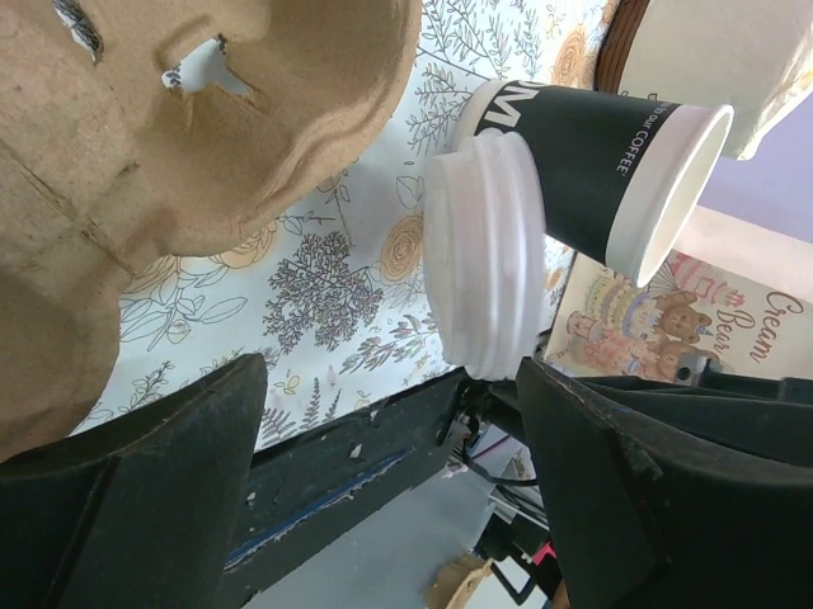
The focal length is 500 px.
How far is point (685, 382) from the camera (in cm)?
21.0
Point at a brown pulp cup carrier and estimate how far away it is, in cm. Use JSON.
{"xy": [128, 170], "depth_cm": 10.2}
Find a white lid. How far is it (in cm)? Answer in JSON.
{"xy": [484, 218], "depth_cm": 15.0}
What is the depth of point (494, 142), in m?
0.163
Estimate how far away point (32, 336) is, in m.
0.108
